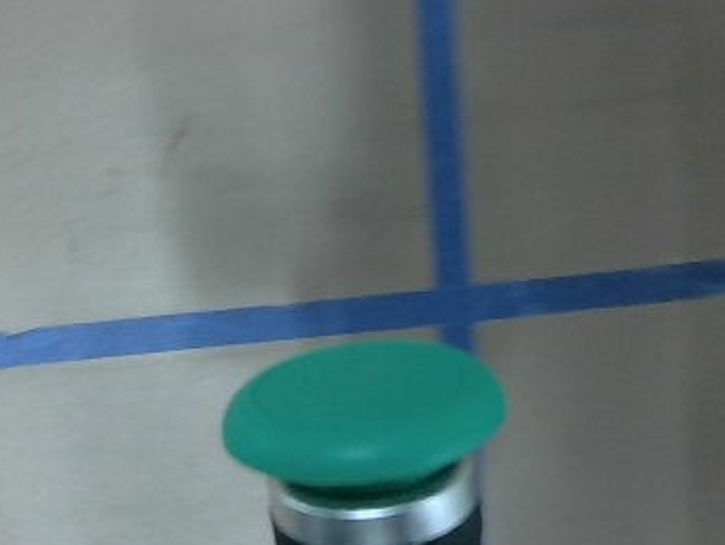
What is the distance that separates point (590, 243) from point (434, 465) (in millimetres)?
169

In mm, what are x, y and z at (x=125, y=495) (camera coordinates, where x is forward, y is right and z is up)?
(289, -71, -67)

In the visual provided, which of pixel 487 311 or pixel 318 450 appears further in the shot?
pixel 487 311

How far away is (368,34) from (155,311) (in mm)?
99

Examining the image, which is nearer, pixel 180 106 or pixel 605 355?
pixel 180 106

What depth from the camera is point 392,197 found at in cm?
28.0

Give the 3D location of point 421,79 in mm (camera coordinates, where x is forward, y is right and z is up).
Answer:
(275, 16, 54)

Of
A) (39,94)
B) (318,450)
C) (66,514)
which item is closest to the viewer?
(318,450)

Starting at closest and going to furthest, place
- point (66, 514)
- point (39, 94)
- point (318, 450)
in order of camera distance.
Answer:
point (318, 450), point (39, 94), point (66, 514)

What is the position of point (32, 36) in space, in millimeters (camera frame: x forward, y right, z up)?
(266, -91, 65)

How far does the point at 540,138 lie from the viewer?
280 millimetres

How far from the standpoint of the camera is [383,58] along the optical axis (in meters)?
0.274

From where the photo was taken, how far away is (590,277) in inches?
11.33

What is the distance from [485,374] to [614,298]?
15.8 centimetres

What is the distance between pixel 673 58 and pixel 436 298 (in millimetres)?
94

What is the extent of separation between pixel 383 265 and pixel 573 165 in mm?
61

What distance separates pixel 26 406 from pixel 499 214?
0.149 meters

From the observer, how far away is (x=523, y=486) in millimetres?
299

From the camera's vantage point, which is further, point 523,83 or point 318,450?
point 523,83

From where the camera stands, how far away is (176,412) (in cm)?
28.6

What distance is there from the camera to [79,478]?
0.287 metres

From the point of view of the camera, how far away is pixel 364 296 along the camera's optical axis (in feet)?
0.933

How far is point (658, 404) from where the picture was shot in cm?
29.6
